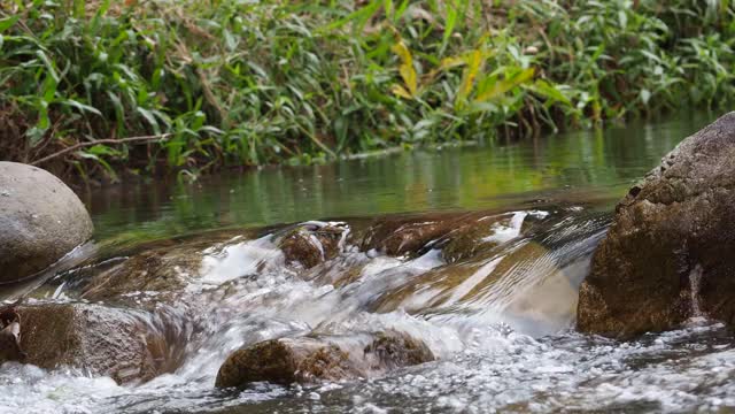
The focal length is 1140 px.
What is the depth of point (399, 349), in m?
2.891
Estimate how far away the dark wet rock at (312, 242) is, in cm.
401.6
